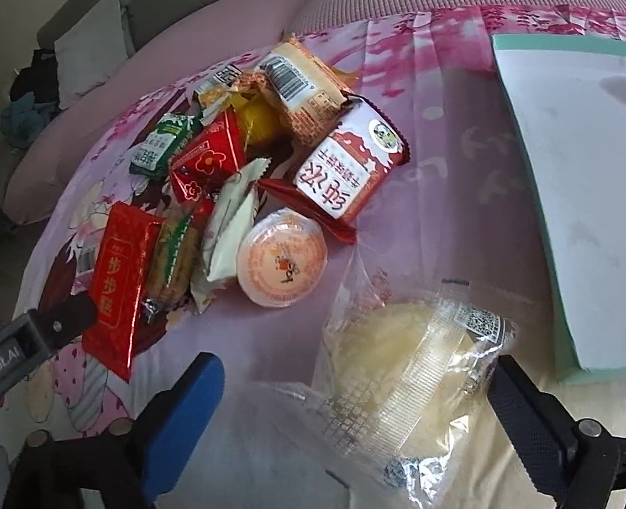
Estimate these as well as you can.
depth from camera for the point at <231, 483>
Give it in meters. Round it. 0.14 m
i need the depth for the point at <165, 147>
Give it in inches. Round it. 11 in
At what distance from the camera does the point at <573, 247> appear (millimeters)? 125 mm
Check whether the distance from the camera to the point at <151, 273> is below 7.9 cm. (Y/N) N
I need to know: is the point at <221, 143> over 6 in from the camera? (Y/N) Y
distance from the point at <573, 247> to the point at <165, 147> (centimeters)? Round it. 32 cm
